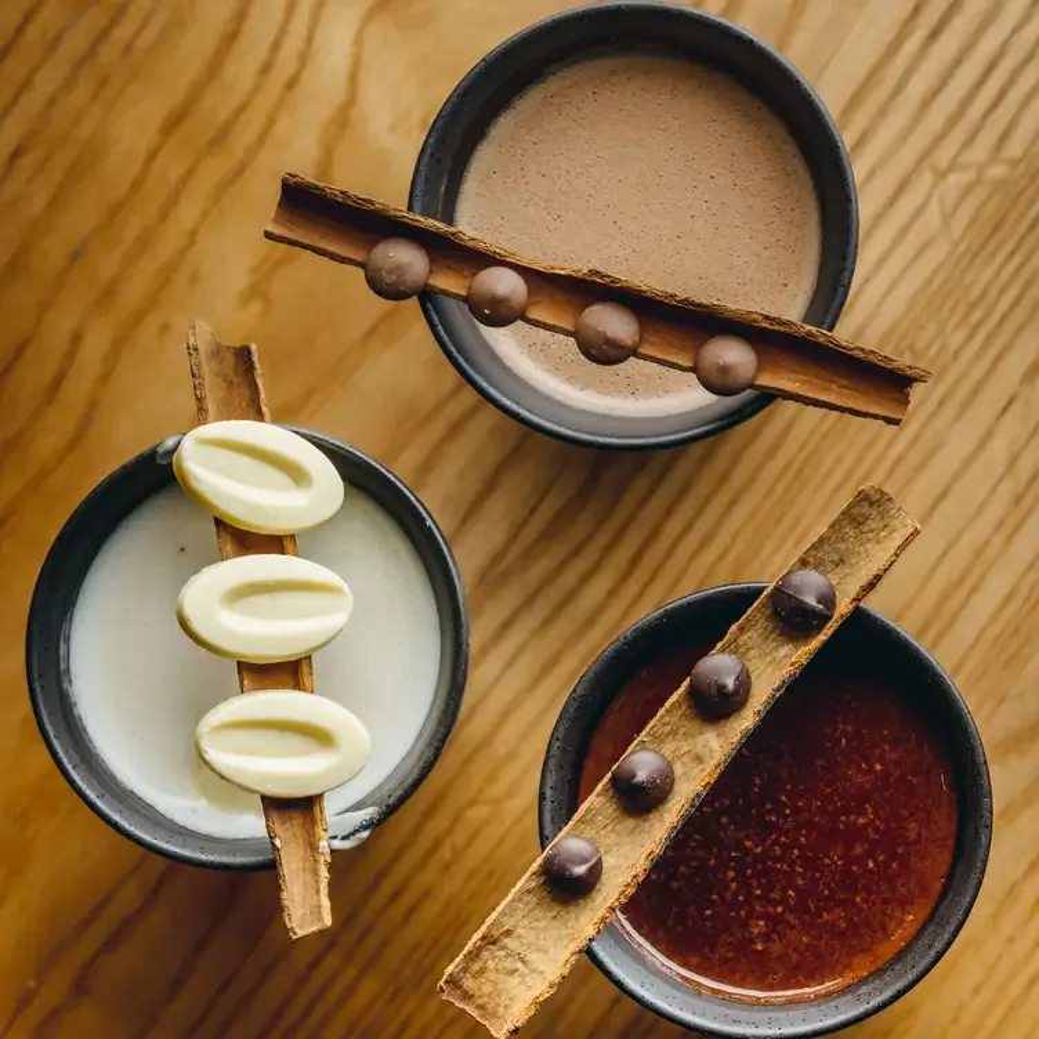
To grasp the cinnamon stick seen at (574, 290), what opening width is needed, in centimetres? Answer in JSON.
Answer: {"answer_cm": 1.2}
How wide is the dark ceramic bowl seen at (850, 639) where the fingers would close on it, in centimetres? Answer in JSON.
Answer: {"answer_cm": 8.1}
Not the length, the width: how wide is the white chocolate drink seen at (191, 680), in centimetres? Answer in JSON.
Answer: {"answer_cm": 6.8}
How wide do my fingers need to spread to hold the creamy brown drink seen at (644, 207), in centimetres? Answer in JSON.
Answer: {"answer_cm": 6.8}
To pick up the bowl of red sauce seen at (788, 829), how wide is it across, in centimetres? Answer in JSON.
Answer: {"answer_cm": 8.3}
